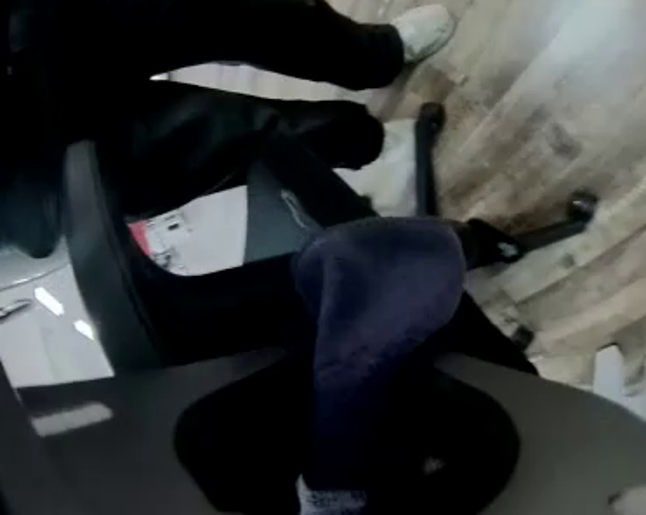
need distance the spot at pixel (x=558, y=144) to the spot at pixel (x=405, y=127)
I need it in inches. Answer in a sentence.
The direct distance between the spot at pixel (x=558, y=144) and the spot at pixel (x=405, y=127) works out to 14.1 inches.
Which lies at a shorter distance from the camera: the spot at pixel (x=403, y=118) or the spot at pixel (x=556, y=136)? Answer in a sentence.
Of the spot at pixel (x=556, y=136) and the spot at pixel (x=403, y=118), the one nearer the lens is the spot at pixel (x=556, y=136).
Estimate the true distance between the spot at pixel (x=556, y=136) and the spot at pixel (x=403, y=118). I need it in inches. Answer in a sentence.
As the crow flies, the spot at pixel (x=556, y=136) to the spot at pixel (x=403, y=118) is 14.8 inches.
Depth of the spot at pixel (x=551, y=286) from the viewer? I need it in inches. Answer in a sentence.
The depth of the spot at pixel (x=551, y=286) is 19.8 inches.
Estimate how far the spot at pixel (x=551, y=286) lies from the spot at pixel (x=414, y=91) in the physical scene. I need it in inches. Answer in a sentence.
The distance from the spot at pixel (x=414, y=91) to the spot at pixel (x=551, y=286) is 23.8 inches.
